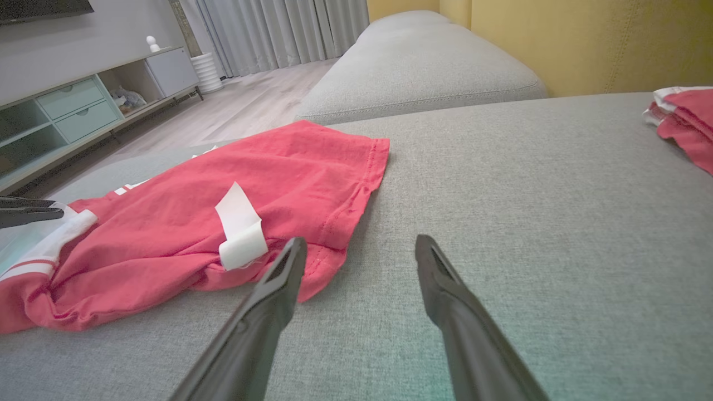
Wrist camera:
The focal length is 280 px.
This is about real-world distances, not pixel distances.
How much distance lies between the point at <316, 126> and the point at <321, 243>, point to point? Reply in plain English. The point at <316, 126> and the point at <321, 243> are 14.4 cm apart.
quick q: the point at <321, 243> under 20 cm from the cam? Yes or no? Yes.
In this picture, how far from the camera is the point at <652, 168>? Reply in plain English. From the lens, the point at <652, 168> is about 19.2 cm away.
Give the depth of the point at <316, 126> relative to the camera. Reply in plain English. From the look of it, the point at <316, 126> is 25.9 cm from the camera.
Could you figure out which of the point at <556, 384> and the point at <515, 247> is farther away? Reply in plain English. Comparing the point at <556, 384> with the point at <515, 247>, the object at greater depth is the point at <515, 247>.
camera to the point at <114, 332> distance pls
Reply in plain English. The distance from the camera to the point at <114, 332> is 17.3 cm.
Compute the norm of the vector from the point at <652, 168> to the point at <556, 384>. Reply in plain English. The estimated distance from the point at <556, 384> to the point at <652, 168> is 19.0 cm.
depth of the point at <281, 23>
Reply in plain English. The distance from the camera to the point at <281, 23> is 317.8 cm.
